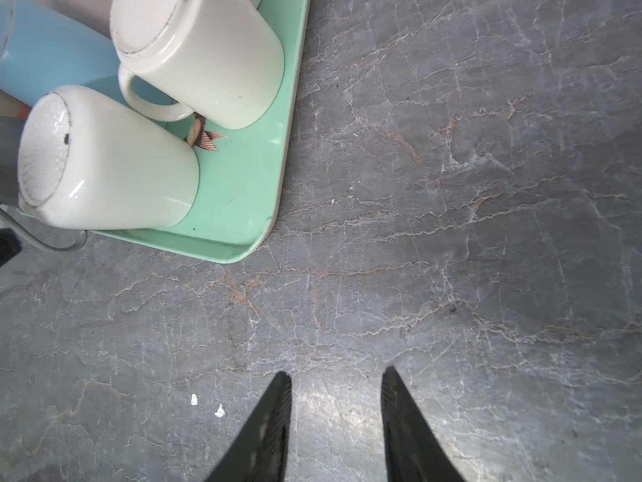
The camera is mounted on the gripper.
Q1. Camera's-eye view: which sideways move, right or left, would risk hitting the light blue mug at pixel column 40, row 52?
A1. Left.

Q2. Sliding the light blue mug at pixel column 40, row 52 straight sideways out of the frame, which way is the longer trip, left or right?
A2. Right.

